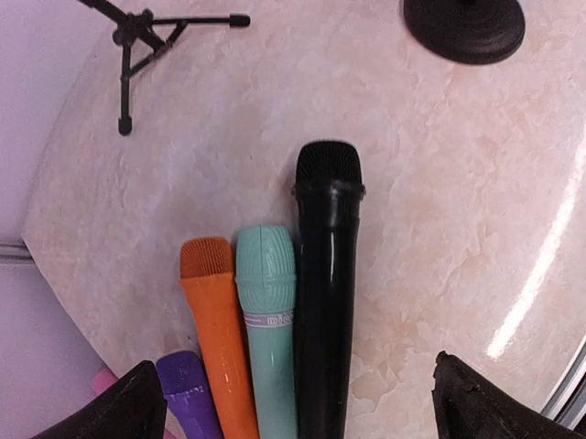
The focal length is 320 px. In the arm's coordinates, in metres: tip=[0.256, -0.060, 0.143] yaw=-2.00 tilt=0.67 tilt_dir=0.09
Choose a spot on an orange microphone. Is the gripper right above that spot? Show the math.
Orange microphone: at (206, 281)
Where the gripper would land: (369, 309)
Gap right in the picture ≈ -0.107 m
Gap up in the picture ≈ 0.022 m
Picture right, in the arm's axes = (cos(yaw), sin(yaw)) = (cos(-2.00), sin(-2.00)) = (-0.416, -0.909)
Picture up, in the arm's axes = (-sin(yaw), cos(yaw)) = (0.909, -0.416)
Move = gap right * picture right + gap up * picture up = -0.107 * (-0.416, -0.909) + 0.022 * (0.909, -0.416) = (0.065, 0.088) m
Goal = tip + move = (0.256, -0.060) + (0.065, 0.088) = (0.321, 0.028) m
Distance to move = sqrt(0.065^2 + 0.088^2) = 0.109 m
Lined up (within 0.02 m)? 0.109 >= 0.02, so no
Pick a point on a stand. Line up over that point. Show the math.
Stand: at (133, 27)
Where the gripper would land: (369, 309)
Gap right in the picture ≈ -0.202 m
Gap up in the picture ≈ 0.269 m
Picture right, in the arm's axes = (cos(yaw), sin(yaw)) = (cos(-2.00), sin(-2.00)) = (-0.416, -0.909)
Picture up, in the arm's axes = (-sin(yaw), cos(yaw)) = (0.909, -0.416)
Move = gap right * picture right + gap up * picture up = -0.202 * (-0.416, -0.909) + 0.269 * (0.909, -0.416) = (0.329, 0.072) m
Goal = tip + move = (0.256, -0.060) + (0.329, 0.072) = (0.585, 0.012) m
Distance to move = sqrt(0.329^2 + 0.072^2) = 0.337 m
Lined up before moving (within 0.02 m)? 0.337 >= 0.02, so no
